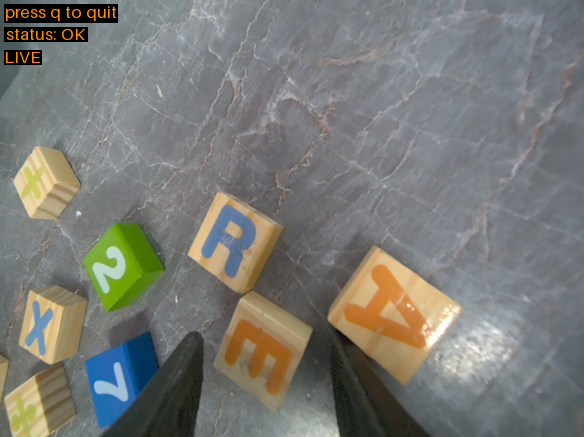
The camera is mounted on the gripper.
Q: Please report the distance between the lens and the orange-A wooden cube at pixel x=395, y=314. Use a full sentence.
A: Measured from the camera, the orange-A wooden cube at pixel x=395, y=314 is 0.085 meters away.
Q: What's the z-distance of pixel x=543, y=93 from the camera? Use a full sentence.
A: Relative to the camera, pixel x=543, y=93 sits at a depth of 0.092 meters.
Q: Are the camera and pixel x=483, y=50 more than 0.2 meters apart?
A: No
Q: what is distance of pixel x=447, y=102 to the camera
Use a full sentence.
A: From where the picture was taken, pixel x=447, y=102 is about 0.098 meters away.
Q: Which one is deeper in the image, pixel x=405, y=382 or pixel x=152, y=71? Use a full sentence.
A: Of pixel x=152, y=71 and pixel x=405, y=382, the one farther from the camera is pixel x=152, y=71.
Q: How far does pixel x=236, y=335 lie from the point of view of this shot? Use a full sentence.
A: From the look of it, pixel x=236, y=335 is 0.097 meters from the camera.
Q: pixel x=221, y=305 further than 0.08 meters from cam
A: Yes
